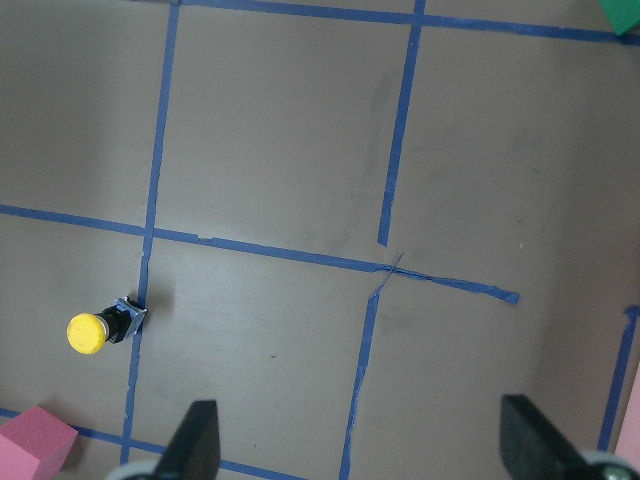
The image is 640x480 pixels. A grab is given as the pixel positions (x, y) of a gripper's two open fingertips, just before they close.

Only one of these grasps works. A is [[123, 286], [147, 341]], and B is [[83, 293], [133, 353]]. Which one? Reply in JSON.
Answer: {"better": "B", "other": "misses"}

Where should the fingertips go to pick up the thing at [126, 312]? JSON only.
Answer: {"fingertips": [[95, 298], [118, 353]]}

